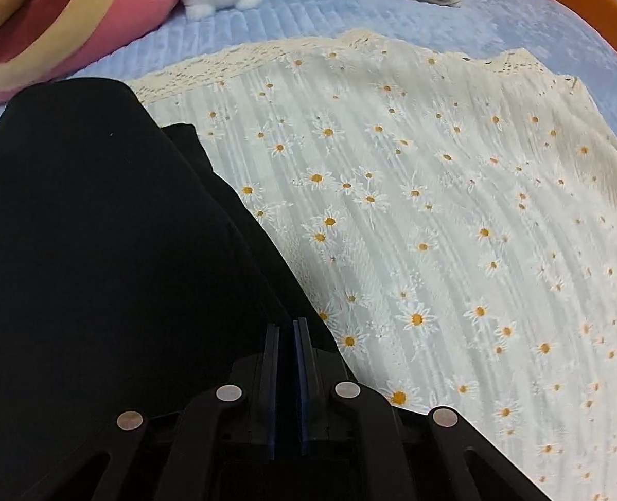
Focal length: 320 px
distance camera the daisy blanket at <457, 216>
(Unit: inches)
6.3 inches
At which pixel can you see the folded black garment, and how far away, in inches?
<86, 257>, 4.5 inches
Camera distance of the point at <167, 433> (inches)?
2.5 inches
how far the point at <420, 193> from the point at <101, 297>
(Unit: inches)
6.4 inches
